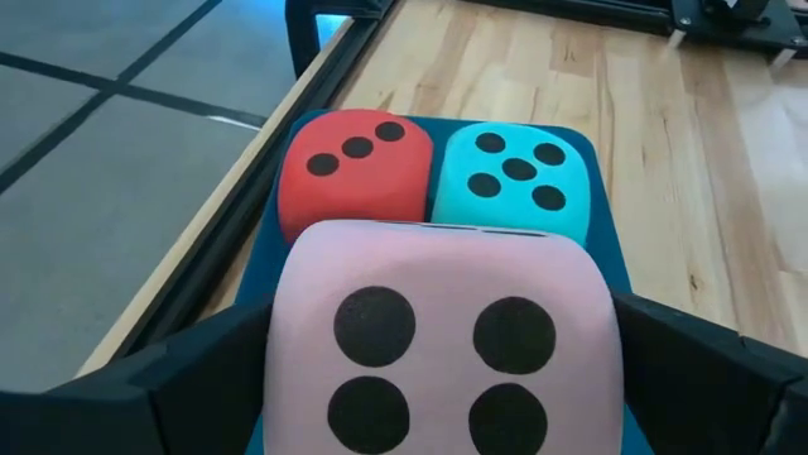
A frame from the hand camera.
Compare the red die at pixel (354, 171) and the pink die at pixel (445, 341): which one is farther from the gripper's fingertips?
1. the pink die
2. the red die
Answer: 2.
Destination is the turquoise die at pixel (516, 177). Moving the pink die at pixel (445, 341) there: closer to the camera or farther from the camera?
1. closer
2. farther
Answer: 2.
is the robot's gripper to the right of the turquoise die at pixel (516, 177)?
1. No
2. Yes
Answer: 1.
Which direction in the image, down or up, should the turquoise die at pixel (516, 177) be moved toward the pink die at pixel (445, 341)?
1. down
2. up
Answer: 1.
